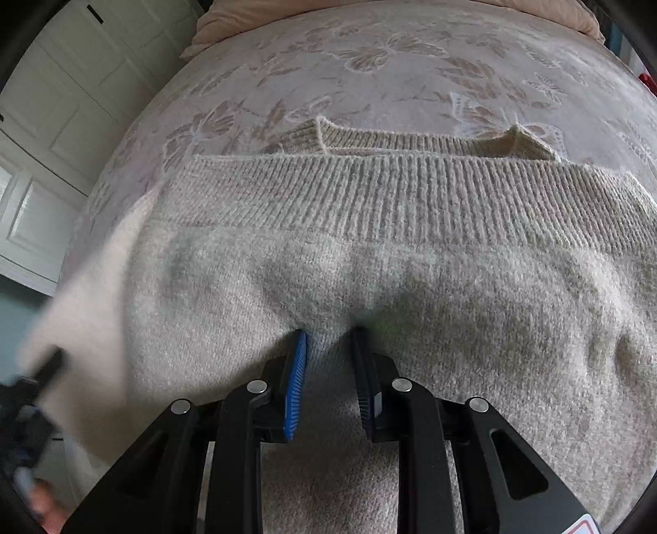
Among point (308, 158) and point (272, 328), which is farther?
point (308, 158)

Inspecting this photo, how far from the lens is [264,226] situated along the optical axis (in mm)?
139

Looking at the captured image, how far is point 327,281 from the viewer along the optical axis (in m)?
0.12

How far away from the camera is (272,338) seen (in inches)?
4.66

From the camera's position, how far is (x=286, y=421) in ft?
0.22

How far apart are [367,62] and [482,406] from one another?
12.11 inches

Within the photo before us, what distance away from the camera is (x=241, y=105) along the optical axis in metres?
0.23

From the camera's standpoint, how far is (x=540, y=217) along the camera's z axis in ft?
0.33

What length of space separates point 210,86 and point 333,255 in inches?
16.37

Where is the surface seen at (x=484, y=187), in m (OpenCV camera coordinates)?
(0.085, -0.048, 0.116)

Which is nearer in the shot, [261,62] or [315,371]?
[315,371]

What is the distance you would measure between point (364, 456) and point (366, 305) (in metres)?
0.07

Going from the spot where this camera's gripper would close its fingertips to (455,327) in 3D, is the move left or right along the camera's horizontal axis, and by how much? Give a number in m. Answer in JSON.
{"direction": "right", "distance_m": 0.051}

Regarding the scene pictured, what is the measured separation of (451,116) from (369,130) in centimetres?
6.5

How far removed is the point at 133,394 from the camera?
118mm

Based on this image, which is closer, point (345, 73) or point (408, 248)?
point (408, 248)

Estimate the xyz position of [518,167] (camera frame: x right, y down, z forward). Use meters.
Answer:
(0.115, -0.066, 0.113)

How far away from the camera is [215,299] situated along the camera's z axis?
0.412 feet

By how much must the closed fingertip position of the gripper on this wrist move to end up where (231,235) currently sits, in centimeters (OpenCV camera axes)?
(-6.0, -6.0, 1.2)

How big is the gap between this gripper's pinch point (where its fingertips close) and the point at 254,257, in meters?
0.06

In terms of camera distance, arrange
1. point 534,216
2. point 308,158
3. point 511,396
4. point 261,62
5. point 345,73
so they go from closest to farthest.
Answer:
point 511,396 < point 534,216 < point 308,158 < point 345,73 < point 261,62

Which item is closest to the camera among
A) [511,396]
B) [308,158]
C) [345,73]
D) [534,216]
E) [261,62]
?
[511,396]

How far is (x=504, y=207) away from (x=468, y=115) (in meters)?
0.09

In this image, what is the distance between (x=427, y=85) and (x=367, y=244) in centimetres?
17.3

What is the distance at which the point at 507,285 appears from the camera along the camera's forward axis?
0.09 m

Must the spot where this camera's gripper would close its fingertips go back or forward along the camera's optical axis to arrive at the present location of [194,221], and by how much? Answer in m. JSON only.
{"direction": "forward", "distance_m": 0.027}

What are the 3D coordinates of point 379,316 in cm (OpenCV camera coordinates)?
(2.1, 1.8, 11.0)
